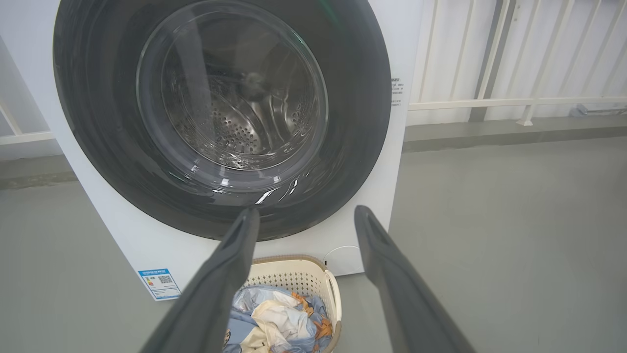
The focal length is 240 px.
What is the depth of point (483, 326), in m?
0.502
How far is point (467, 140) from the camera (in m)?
1.316
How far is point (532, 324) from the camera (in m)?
0.498
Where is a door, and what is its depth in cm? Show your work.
Position in the image: (362, 122)
Edge pixels: (67, 120), (388, 120)
Apparent span = 388 − 67 = 321 px
Physical span ≈ 45.9 cm
Depth = focal length × physical span / apparent span = 240 × 45.9 / 321 = 34.3 cm
